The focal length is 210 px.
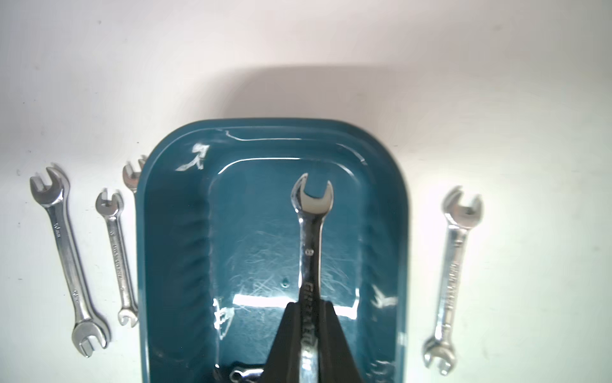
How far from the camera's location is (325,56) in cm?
18.2

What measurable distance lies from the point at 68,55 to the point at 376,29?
277mm

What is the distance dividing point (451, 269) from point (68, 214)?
359 mm

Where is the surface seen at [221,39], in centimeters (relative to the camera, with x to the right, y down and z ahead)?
(-7.3, -12.2, 18.6)

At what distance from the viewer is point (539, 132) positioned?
0.174 m

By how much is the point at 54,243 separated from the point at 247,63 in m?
0.249

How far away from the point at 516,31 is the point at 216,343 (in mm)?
361

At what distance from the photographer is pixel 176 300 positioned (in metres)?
0.167

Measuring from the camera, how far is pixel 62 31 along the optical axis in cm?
19.5

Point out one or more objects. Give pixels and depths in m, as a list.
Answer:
- silver wrench [310, 232]: 0.088 m

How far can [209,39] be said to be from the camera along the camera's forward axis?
0.187 metres

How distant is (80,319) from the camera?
21.3 centimetres

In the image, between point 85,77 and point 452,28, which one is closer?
point 452,28

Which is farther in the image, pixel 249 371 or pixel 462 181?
pixel 249 371

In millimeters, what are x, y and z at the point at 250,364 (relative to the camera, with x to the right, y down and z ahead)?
(-51, 154, 203)

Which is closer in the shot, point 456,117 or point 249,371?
point 456,117

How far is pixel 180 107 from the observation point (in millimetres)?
192

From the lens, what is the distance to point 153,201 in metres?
0.143
